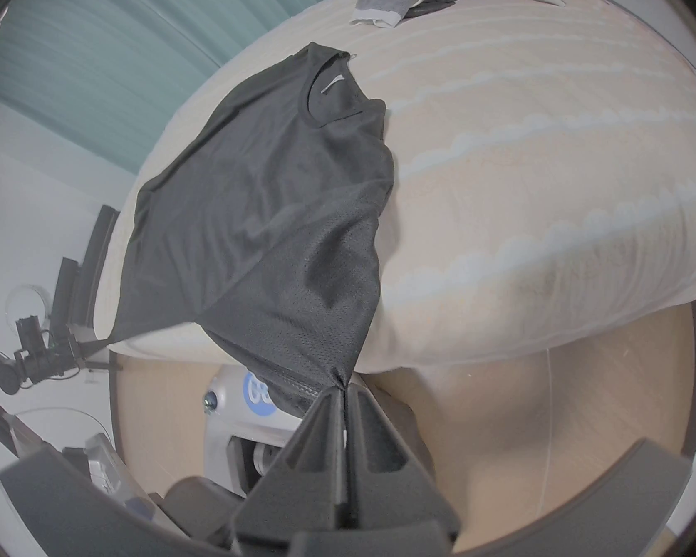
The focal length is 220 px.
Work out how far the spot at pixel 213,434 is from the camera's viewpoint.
35.5 cm.

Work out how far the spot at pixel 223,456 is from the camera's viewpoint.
34.1 cm.

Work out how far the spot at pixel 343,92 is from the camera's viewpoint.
18.3 cm.

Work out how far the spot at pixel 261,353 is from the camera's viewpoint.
13.2 cm.

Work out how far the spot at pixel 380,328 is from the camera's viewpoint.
12.7 cm.

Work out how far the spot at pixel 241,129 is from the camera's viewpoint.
26.4 cm.

